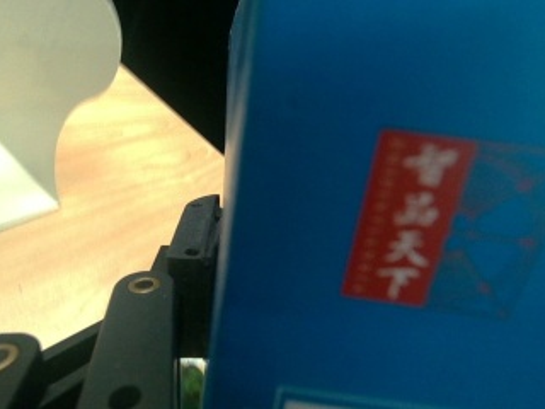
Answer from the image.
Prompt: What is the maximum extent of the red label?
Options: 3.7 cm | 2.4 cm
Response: 2.4 cm

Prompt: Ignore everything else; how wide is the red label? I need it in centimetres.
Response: 1.2 cm

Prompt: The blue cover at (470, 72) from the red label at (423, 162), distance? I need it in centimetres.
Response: 1.2 cm

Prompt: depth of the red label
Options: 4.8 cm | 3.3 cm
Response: 4.8 cm

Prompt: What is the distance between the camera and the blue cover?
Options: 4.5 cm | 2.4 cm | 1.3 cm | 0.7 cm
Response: 4.5 cm

